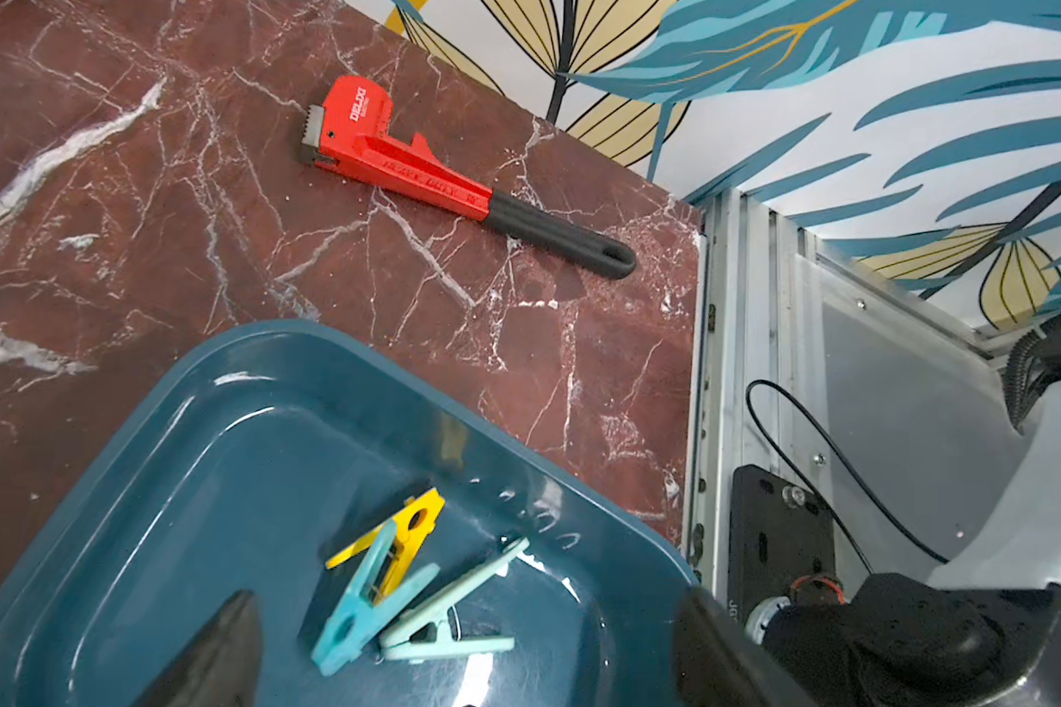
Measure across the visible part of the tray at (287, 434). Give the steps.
True size ≈ 23.7 cm
Edge pixels: (19, 562), (683, 562)
Apparent size = 683 − 19 = 664 px
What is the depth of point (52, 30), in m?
0.31
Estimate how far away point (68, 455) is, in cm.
23.4
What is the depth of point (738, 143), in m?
0.44
